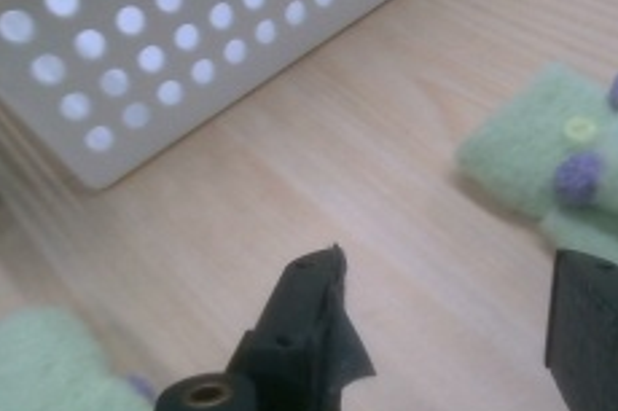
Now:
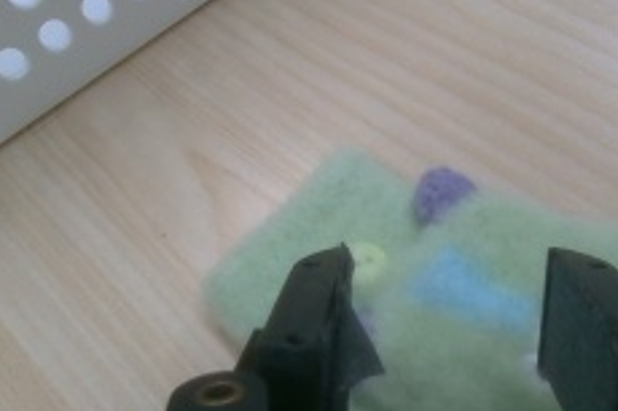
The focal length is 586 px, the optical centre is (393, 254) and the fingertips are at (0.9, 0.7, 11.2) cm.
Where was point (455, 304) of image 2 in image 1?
out of view
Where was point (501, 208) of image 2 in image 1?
out of view
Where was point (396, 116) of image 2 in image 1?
[576, 54]
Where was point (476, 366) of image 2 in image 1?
out of view
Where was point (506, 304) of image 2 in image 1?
out of view
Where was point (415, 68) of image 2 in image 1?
[585, 22]
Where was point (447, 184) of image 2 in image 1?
out of view
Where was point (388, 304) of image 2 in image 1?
[608, 149]
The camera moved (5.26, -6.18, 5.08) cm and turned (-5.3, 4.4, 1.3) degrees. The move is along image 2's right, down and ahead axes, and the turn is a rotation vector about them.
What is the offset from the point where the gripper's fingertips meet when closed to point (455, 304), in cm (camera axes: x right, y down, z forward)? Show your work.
Same point in image 1: out of view, so can't triangulate
Depth ≈ 12.6 cm
Right of the camera = (x − centre x) × depth ÷ focal length = (455 − 393) × 12.6 ÷ 586 = 1.3 cm
Down from the camera = (y − centre y) × depth ÷ focal length = (304 − 254) × 12.6 ÷ 586 = 1.1 cm
From the fingertips = (right, down, depth) − fingertips = (1.3, 1.1, 12.6) − (0.9, 0.7, 11.2) = (0.4, 0.4, 1.4) cm
Would closing now pinch that exact spot? maybe
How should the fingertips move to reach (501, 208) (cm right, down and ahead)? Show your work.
Same point in image 1: out of view, so can't triangulate
Depth ≈ 13.7 cm
Right of the camera = (x − centre x) × depth ÷ focal length = (501 − 393) × 13.7 ÷ 586 = 2.5 cm
Down from the camera = (y − centre y) × depth ÷ focal length = (208 − 254) × 13.7 ÷ 586 = -1.1 cm
From the fingertips = (right, down, depth) − fingertips = (2.5, -1.1, 13.7) − (0.9, 0.7, 11.2) = (1.6, -1.8, 2.5) cm
Would closing now pinch that exact spot? no
